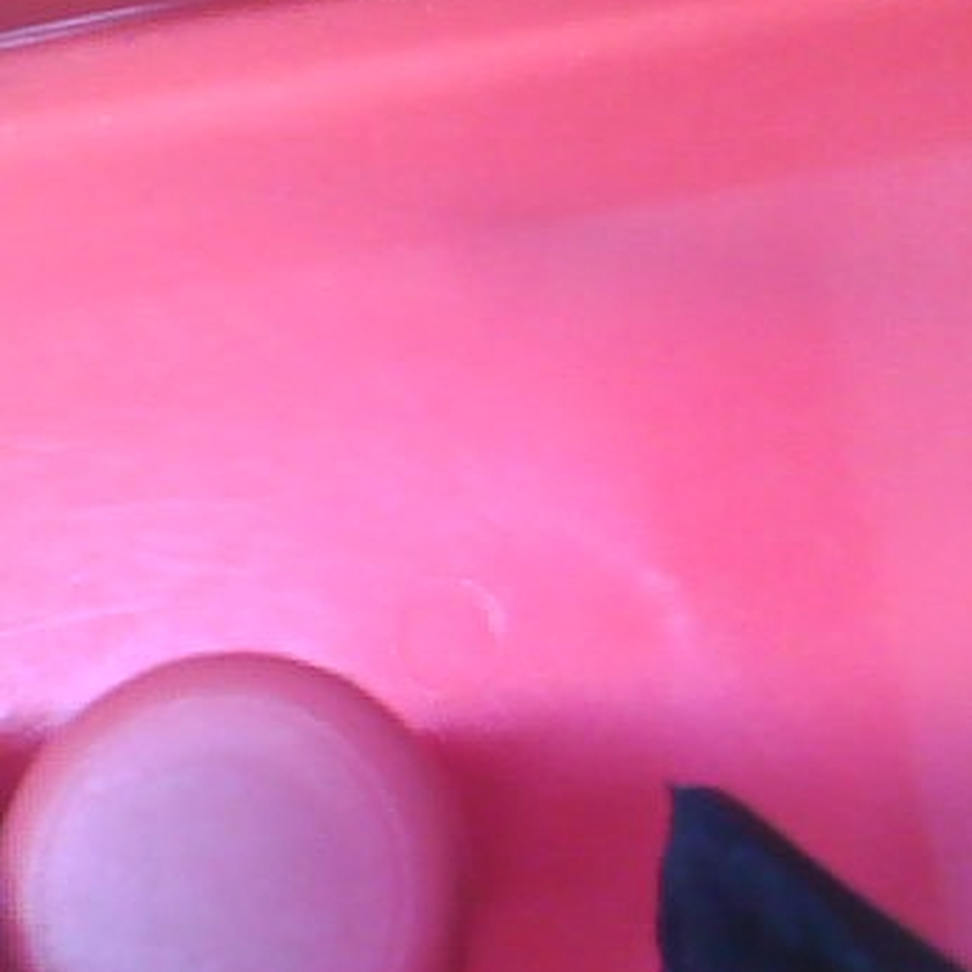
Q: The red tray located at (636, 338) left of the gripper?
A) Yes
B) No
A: B) No
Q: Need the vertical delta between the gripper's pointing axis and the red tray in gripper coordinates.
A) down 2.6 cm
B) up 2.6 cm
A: B) up 2.6 cm
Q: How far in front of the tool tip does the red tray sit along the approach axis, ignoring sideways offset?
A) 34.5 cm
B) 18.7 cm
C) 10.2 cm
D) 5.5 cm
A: C) 10.2 cm
